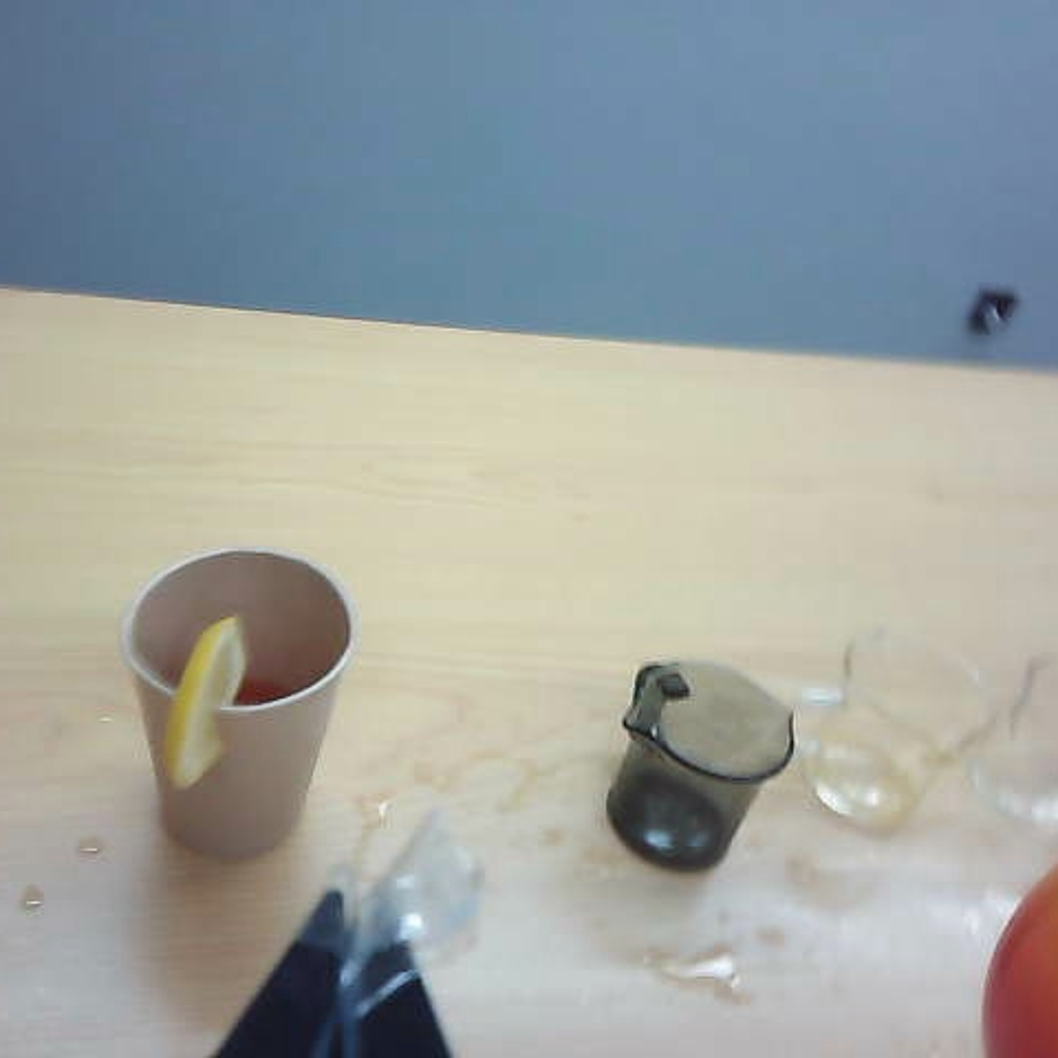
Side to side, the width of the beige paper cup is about 2.6 inches.
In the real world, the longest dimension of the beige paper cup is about 4.3 inches.
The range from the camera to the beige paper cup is 12.0 inches.
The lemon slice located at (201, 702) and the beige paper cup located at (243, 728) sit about 1.2 inches from each other.
